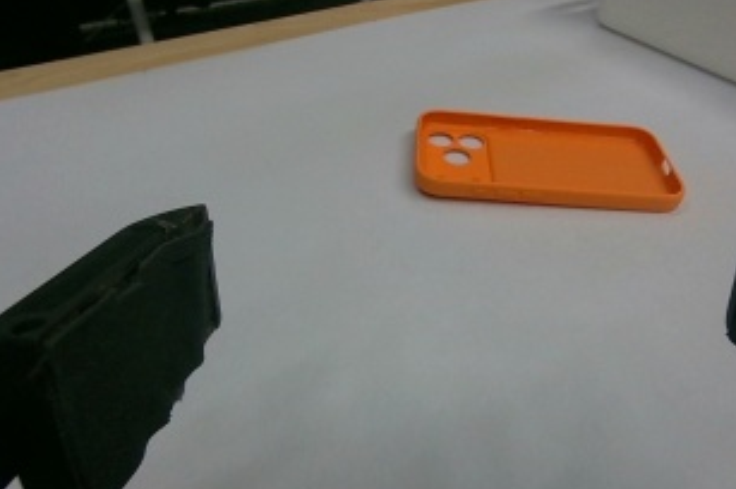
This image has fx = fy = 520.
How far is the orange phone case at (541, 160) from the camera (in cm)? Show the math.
True span ≈ 15.4 cm
Edges: (418, 151), (674, 171)
Span in pixels = √((674 − 418)² + (171 − 151)²) = 257 px
Depth = focal length × true span / span in pixels = 520 × 15.4 / 257 = 31.2 cm
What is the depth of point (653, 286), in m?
0.247
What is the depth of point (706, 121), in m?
0.370
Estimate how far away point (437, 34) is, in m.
0.455
